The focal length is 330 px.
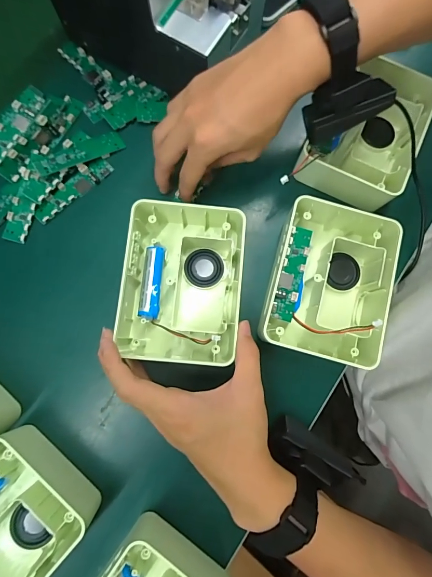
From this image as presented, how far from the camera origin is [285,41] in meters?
0.236

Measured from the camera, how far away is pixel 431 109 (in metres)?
0.326

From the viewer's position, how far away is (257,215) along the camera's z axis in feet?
1.181

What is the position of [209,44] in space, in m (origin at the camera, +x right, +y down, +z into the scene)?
(-0.006, -0.219, 0.288)

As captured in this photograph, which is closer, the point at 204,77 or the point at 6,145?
the point at 204,77

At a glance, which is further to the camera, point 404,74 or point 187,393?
point 404,74

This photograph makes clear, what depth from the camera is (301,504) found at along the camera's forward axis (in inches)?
10.09

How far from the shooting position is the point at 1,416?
0.300 meters

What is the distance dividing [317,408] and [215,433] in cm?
12.1

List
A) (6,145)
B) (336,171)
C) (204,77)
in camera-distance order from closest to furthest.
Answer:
(204,77), (336,171), (6,145)

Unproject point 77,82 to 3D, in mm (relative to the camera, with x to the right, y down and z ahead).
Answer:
(-154, -230, 361)

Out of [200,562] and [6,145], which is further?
[6,145]

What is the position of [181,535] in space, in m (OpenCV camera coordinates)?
(-0.031, 0.221, 0.303)

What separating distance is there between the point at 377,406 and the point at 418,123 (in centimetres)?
28.9

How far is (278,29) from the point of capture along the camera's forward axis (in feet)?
0.790

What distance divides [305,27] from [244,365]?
26.1 centimetres

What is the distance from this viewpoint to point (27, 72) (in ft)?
1.175

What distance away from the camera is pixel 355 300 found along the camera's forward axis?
335 millimetres

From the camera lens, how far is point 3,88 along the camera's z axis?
534 millimetres

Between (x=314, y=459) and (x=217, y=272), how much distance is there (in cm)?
18.8

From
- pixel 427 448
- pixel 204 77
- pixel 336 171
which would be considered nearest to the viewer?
pixel 427 448

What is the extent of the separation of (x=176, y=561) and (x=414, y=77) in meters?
0.497

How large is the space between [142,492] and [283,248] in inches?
10.61
